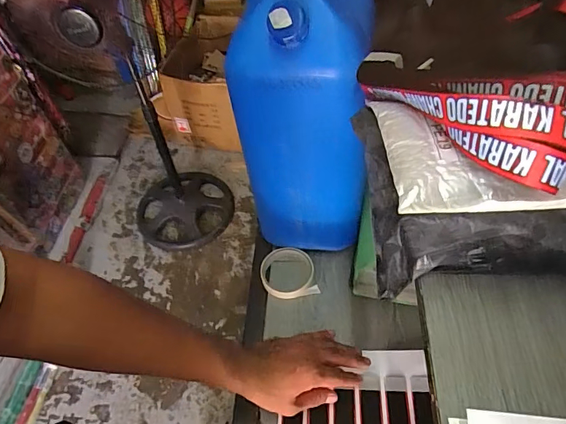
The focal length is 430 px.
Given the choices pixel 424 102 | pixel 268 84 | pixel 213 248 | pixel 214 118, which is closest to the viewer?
pixel 424 102

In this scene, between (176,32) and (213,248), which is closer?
(213,248)

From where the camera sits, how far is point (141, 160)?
217.6cm

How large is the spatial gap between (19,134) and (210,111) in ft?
2.474

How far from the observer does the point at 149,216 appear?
74.07 inches

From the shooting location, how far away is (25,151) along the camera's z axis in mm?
1607

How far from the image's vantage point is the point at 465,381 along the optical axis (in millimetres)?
313

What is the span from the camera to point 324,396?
556 millimetres

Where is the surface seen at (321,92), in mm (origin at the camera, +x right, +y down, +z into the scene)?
(43, -133, 475)

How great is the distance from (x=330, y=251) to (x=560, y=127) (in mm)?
497

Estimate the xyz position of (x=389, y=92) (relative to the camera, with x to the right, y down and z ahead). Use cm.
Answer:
(9.4, -10.5, 37.6)

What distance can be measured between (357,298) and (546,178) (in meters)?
0.443

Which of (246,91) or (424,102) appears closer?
(424,102)

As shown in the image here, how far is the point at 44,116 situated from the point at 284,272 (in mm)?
1460

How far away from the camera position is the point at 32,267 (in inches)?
14.38

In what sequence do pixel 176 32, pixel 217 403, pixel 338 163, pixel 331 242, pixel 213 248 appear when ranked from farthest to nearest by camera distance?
1. pixel 176 32
2. pixel 213 248
3. pixel 217 403
4. pixel 331 242
5. pixel 338 163

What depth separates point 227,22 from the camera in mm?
2174

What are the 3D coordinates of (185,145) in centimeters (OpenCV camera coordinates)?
(-48.6, -33.3, 213.4)

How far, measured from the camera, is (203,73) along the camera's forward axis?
7.099ft

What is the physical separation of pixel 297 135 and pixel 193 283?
4.093ft

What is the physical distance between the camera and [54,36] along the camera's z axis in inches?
43.14

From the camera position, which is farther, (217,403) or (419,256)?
(217,403)

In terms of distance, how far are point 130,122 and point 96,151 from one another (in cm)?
25.0
